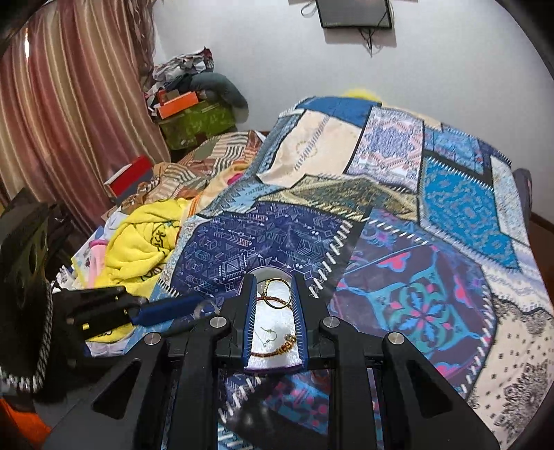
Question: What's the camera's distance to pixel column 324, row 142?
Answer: 19.3 inches or so.

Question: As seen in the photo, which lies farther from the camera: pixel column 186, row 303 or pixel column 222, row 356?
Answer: Pixel column 186, row 303 is further.

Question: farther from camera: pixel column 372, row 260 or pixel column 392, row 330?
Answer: Farther: pixel column 372, row 260

